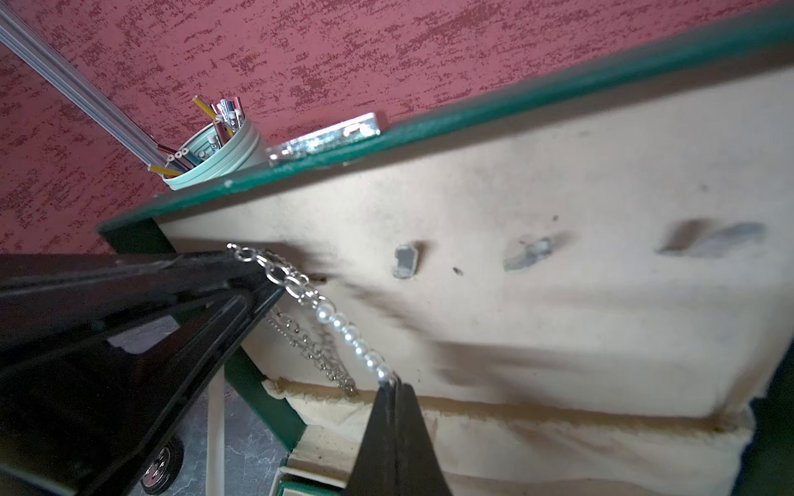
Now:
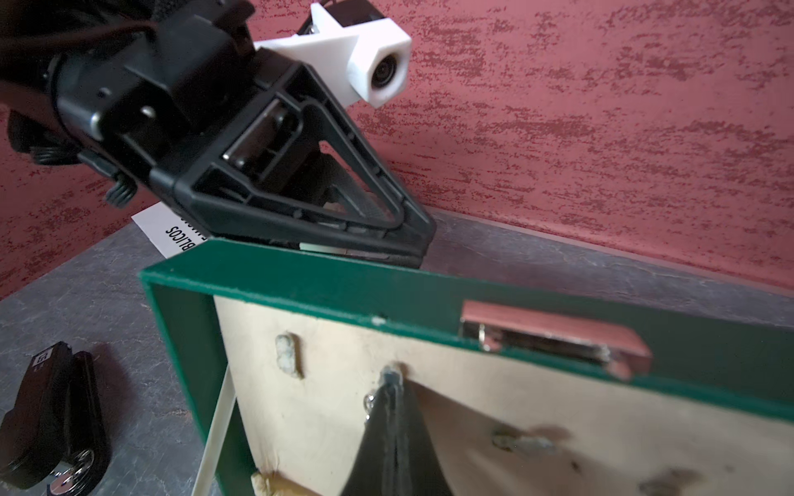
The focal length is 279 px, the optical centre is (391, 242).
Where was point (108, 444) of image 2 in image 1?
[178, 439]
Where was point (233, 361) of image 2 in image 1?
hidden
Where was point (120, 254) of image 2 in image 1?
hidden
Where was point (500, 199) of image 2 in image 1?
hidden
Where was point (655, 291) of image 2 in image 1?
hidden
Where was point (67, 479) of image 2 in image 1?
[155, 473]
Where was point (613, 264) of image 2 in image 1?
hidden
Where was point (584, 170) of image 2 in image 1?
[507, 49]
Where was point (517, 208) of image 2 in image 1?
hidden
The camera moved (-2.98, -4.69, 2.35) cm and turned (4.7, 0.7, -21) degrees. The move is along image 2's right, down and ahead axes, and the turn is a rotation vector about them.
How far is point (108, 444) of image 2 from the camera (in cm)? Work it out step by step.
Same point in image 1: (178, 439)
Lens distortion: small, but non-square pixels can throw off triangulation
Depth ≈ 24.7 cm
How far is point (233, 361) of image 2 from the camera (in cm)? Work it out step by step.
Same point in image 1: hidden, so can't triangulate
Depth ≈ 11.7 cm
